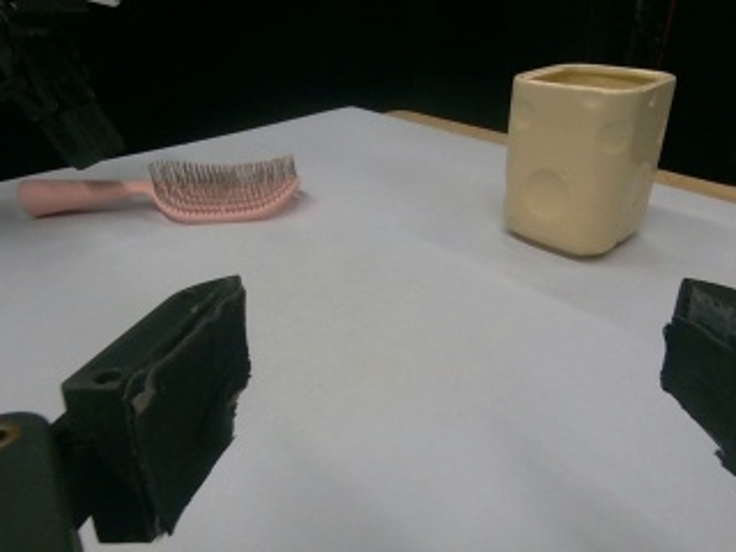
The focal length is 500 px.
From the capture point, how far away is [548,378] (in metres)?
0.233

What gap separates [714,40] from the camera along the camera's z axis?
152.7cm

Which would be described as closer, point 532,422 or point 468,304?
point 532,422

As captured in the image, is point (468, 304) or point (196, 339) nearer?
point (196, 339)

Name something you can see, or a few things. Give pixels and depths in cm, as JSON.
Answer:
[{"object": "cream square cup", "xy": [587, 157], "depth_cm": 28.5}, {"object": "pink hairbrush", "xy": [203, 192], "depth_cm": 42.8}]

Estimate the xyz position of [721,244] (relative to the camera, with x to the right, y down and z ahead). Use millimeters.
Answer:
(247, -22, 330)

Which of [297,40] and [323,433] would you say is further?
[297,40]

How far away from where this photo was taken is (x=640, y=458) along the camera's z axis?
19.0 cm

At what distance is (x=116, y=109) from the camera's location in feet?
3.830

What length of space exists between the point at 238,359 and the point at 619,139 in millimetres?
267

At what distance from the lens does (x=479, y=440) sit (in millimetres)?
205

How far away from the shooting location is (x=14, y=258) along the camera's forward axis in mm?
380

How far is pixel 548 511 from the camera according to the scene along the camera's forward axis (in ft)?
0.574

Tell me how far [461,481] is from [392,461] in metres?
0.028

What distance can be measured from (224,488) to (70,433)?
5.80 inches

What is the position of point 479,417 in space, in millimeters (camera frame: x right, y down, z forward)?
(49, 62, 215)

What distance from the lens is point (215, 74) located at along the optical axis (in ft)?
4.159

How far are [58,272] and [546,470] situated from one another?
336 millimetres
